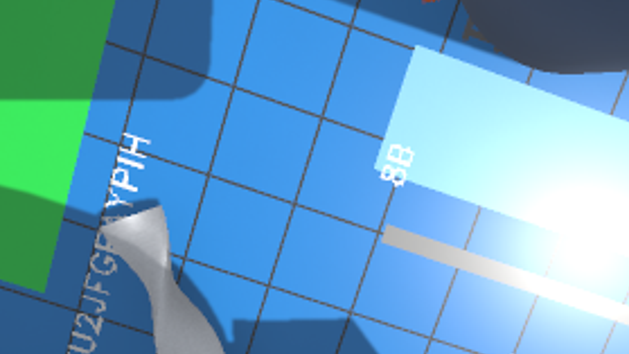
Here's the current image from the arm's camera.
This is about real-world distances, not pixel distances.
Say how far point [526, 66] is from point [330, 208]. About 1.9 inches, straight-line.
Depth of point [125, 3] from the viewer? Depth: 4.7 inches.
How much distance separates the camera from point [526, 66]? About 4.4 inches from the camera.
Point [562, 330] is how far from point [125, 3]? 4.3 inches or so.
